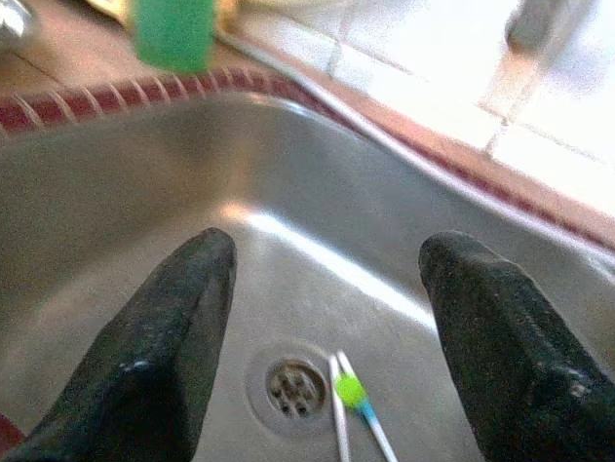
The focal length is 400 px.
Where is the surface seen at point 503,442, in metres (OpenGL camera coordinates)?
(0.033, -0.035, -0.065)

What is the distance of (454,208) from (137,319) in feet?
1.02

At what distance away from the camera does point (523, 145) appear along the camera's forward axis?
367 millimetres

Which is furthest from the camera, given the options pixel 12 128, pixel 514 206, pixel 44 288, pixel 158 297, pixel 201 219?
pixel 201 219

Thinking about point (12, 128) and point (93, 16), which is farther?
point (93, 16)

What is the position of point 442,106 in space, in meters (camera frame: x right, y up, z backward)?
(0.134, 0.124, -0.386)

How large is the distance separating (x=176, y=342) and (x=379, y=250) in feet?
1.11

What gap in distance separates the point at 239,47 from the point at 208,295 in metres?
0.38

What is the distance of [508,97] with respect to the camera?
14.07 inches

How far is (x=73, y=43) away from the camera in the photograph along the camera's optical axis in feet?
0.94

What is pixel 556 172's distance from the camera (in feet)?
1.19

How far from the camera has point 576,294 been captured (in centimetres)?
30.3

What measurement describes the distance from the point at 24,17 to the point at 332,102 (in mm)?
229

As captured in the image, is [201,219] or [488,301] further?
[201,219]

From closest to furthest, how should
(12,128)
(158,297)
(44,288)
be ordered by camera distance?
(158,297) → (12,128) → (44,288)

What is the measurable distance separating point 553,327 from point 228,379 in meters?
0.28

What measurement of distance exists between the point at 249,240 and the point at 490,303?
35.2cm

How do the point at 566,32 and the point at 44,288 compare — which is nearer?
the point at 44,288

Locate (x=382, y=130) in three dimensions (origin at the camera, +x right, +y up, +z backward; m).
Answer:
(0.069, 0.093, -0.359)

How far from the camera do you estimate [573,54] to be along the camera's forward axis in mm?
322

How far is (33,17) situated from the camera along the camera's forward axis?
0.23m

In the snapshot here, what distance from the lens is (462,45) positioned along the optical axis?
0.36 metres

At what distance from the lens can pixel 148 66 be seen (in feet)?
0.99
